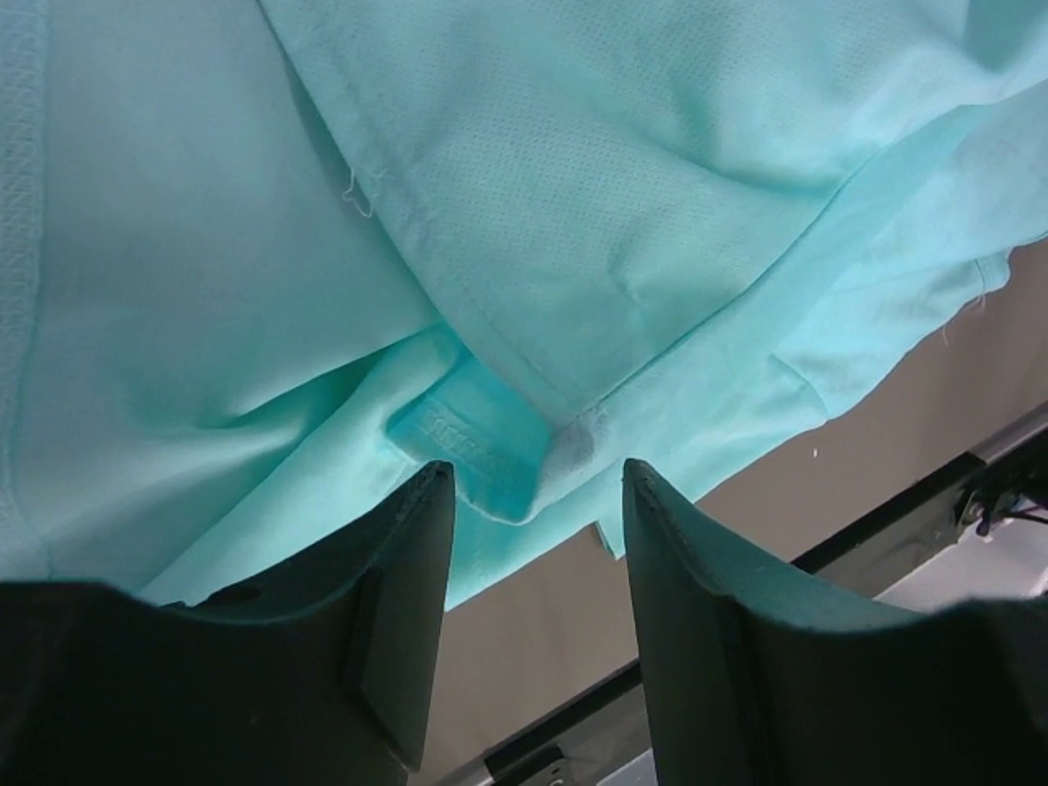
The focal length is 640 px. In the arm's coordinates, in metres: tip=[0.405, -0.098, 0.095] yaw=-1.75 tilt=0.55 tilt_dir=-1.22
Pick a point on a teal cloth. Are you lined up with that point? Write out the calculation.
Teal cloth: at (533, 244)
Spot straight below the gripper: (452, 367)
Error right in the image ~ 0.028 m
Error up in the image ~ 0.032 m
Image right, in the arm's axes = (cos(yaw), sin(yaw)) = (cos(-1.75), sin(-1.75)) = (-0.178, -0.984)
Image up, in the arm's axes = (-sin(yaw), cos(yaw)) = (0.984, -0.178)
Move = error right * image right + error up * image up = 0.028 * (-0.178, -0.984) + 0.032 * (0.984, -0.178) = (0.027, -0.033) m
Target = tip + move = (0.405, -0.098) + (0.027, -0.033) = (0.432, -0.131) m
Length of the move = sqrt(0.027**2 + (-0.033)**2) = 0.043 m
Lined up (within 0.02 m)? 0.043 >= 0.02, so no
